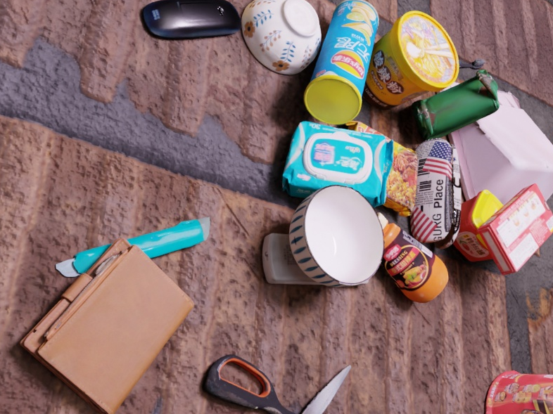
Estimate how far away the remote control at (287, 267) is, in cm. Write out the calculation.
Opposite edges: (264, 237), (328, 284)
True size across the view ≈ 9.7 cm
Apparent size = √((328 − 264)² + (284 − 237)²) = 79 px
Focal length ≈ 650 px
Depth = focal length × true size ÷ apparent size = 650 × 9.7 ÷ 79 = 79.8 cm
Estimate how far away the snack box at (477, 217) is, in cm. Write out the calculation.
Opposite edges: (485, 189), (470, 261)
True size across the view ≈ 10.9 cm
Apparent size = √((485 − 470)² + (261 − 189)²) = 74 px
Depth = focal length × true size ÷ apparent size = 650 × 10.9 ÷ 74 = 95.7 cm
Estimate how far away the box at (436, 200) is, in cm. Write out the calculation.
Opposite edges: (445, 139), (436, 246)
True size across the view ≈ 15.5 cm
Apparent size = √((445 − 436)² + (246 − 139)²) = 107 px
Depth = focal length × true size ÷ apparent size = 650 × 15.5 ÷ 107 = 94.2 cm
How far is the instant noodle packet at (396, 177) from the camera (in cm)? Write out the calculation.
Opposite edges: (360, 121), (405, 216)
True size across the view ≈ 14.5 cm
Apparent size = √((405 − 360)² + (216 − 121)²) = 105 px
Depth = focal length × true size ÷ apparent size = 650 × 14.5 ÷ 105 = 89.8 cm
